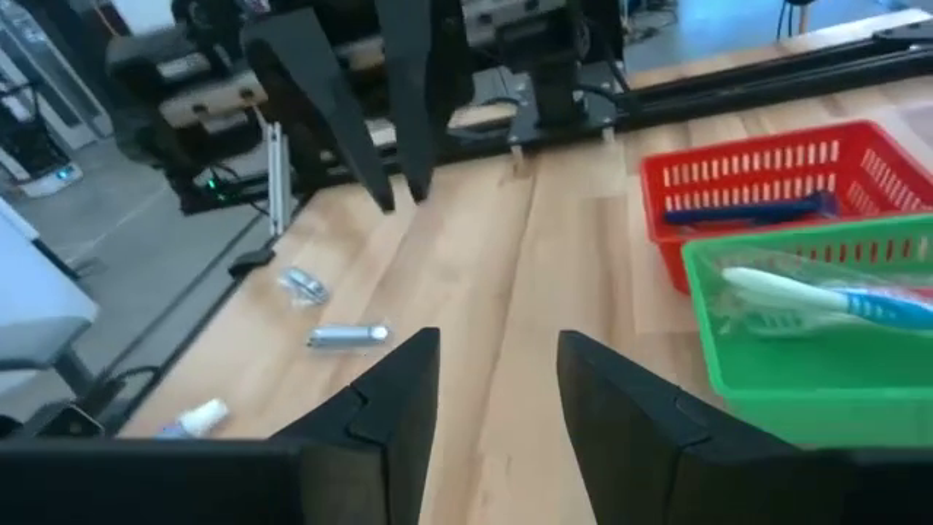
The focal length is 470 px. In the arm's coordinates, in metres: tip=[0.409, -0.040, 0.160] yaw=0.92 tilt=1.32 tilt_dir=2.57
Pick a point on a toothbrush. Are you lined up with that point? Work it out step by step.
Toothbrush: pixel (889, 308)
Spot straight below the gripper: below the picture
Error right in the picture ≈ 0.155 m
Error up in the picture ≈ 0.083 m
Picture right, in the arm's axes = (cos(yaw), sin(yaw)) = (cos(0.92), sin(0.92)) = (0.606, 0.796)
Picture up, in the arm's axes = (-sin(yaw), cos(yaw)) = (-0.796, 0.606)
Move = error right · picture right + error up · picture up = 0.155 · (0.606, 0.796) + 0.083 · (-0.796, 0.606) = (0.028, 0.174) m
Goal = tip + move = (0.409, -0.040) + (0.028, 0.174) = (0.437, 0.134) m
Length of the move = √(0.028² + 0.174²) = 0.176 m
Lined up (within 0.02 m)? 0.176 ≥ 0.02, so no
